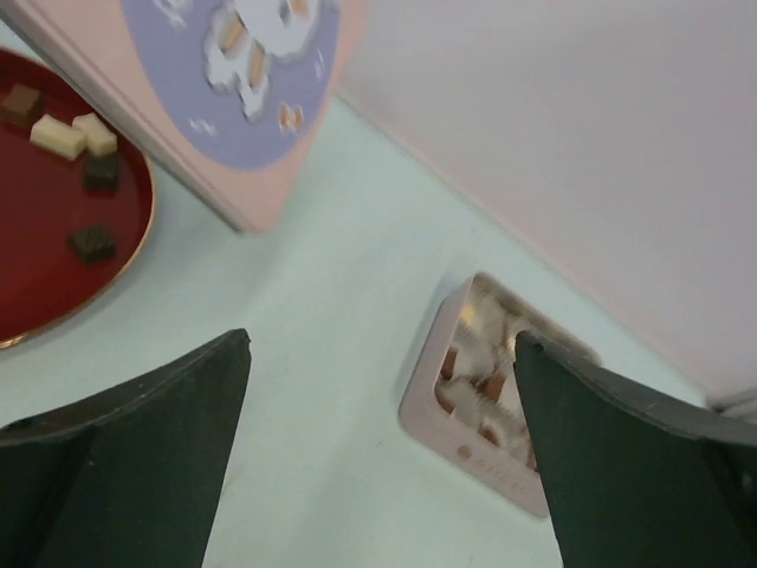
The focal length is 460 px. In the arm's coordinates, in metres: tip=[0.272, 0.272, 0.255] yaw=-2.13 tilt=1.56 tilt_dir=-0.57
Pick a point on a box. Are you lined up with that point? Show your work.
Box: at (426, 408)
Going straight down, the gripper lands at: (234, 505)
Error right in the picture ≈ 0.133 m
Error up in the picture ≈ 0.078 m
Picture right, in the arm's axes = (cos(yaw), sin(yaw)) = (cos(-2.13), sin(-2.13)) = (-0.531, -0.848)
Picture up, in the arm's axes = (-sin(yaw), cos(yaw)) = (0.848, -0.531)
Move = error right × picture right + error up × picture up = 0.133 × (-0.531, -0.848) + 0.078 × (0.848, -0.531) = (-0.004, -0.154) m
Goal = tip + move = (0.272, 0.272) + (-0.004, -0.154) = (0.268, 0.118) m
Length of the move = √((-0.004)² + (-0.154)²) = 0.154 m
Lined up (within 0.02 m)? 0.154 ≥ 0.02, so no
